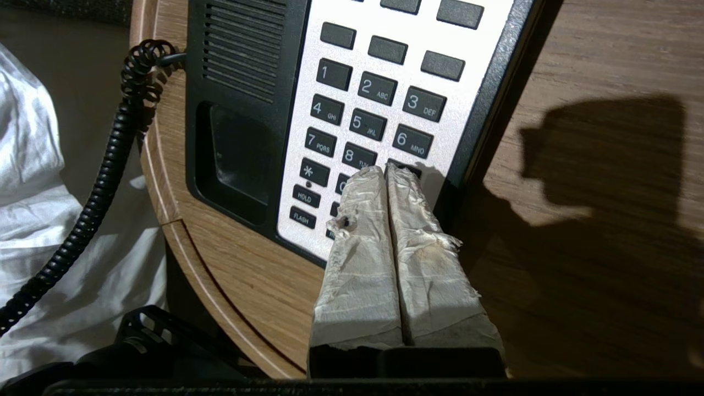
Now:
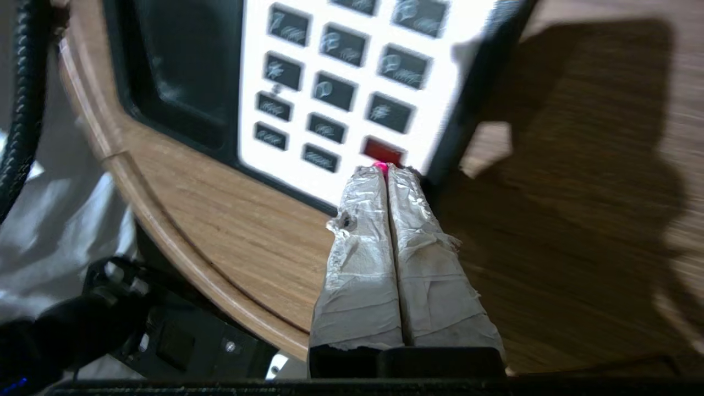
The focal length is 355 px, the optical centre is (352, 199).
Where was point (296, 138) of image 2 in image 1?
[321, 219]
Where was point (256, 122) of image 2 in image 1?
[292, 205]
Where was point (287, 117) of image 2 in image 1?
[315, 205]
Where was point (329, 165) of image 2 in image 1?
hidden
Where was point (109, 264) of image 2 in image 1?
[141, 314]
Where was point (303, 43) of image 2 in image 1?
[329, 154]
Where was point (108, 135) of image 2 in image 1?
[168, 206]
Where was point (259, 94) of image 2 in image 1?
[296, 186]
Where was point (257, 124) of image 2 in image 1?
[293, 207]
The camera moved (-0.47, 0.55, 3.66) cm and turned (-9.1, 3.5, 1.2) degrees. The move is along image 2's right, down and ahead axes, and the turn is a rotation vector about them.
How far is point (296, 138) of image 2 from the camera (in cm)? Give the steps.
In image 1: (321, 219)
Lens distortion: small
Without the rotation = (321, 219) rotated by (9.1, -3.5, -1.2) degrees = (299, 163)
Disparity in y = 163 − 138 = 25 px
Pixels from centre = 163 − 199 = -36 px
Depth = (focal length × move down − pixels from centre × move ahead) ÷ disparity = (355 × 0.55 − (-36) × 3.66) ÷ 25 = (195.25 − (-131.76)) ÷ 25 = 327.01 ÷ 25 = 13.1 cm
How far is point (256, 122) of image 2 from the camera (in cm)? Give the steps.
In image 1: (292, 205)
Lens distortion: small
Without the rotation = (292, 205) rotated by (9.1, -3.5, -1.2) degrees = (268, 150)
Disparity in y = 150 − 122 = 28 px
Pixels from centre = 150 − 199 = -49 px
Depth = (focal length × move down − pixels from centre × move ahead) ÷ disparity = (355 × 0.55 − (-49) × 3.66) ÷ 28 = (195.25 − (-179.34)) ÷ 28 = 374.59 ÷ 28 = 13.4 cm
